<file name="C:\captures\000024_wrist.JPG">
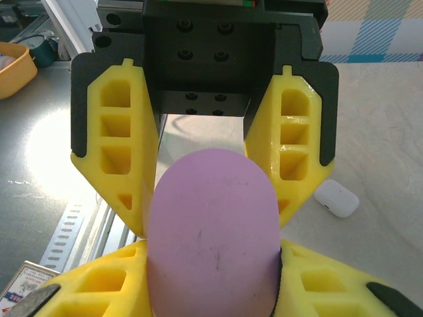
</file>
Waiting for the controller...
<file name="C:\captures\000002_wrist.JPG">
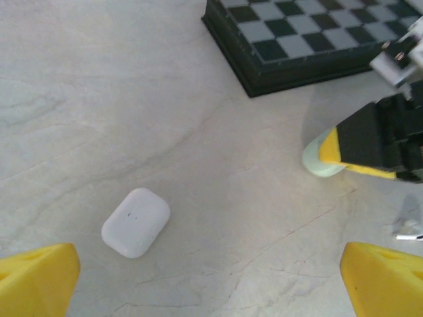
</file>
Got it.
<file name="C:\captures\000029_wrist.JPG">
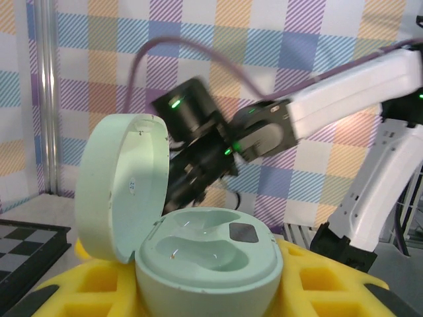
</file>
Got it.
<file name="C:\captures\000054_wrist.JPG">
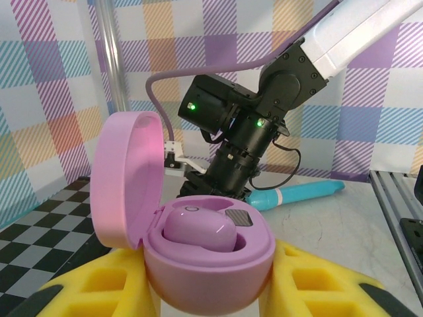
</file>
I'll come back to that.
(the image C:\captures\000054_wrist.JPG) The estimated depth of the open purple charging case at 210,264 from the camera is 6.0 cm.
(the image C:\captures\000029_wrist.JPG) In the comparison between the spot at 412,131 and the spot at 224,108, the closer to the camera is the spot at 412,131.
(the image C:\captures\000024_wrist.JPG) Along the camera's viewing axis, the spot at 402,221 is 37.3 cm out.
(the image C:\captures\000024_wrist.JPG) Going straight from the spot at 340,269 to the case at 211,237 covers 3.6 cm.
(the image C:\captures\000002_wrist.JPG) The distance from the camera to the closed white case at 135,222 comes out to 22.5 cm.
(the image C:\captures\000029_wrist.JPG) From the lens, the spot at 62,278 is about 6.4 cm away.
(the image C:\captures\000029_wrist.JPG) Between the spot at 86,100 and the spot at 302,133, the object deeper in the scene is the spot at 86,100.
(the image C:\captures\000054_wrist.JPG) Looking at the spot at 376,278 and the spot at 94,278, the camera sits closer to the spot at 94,278.
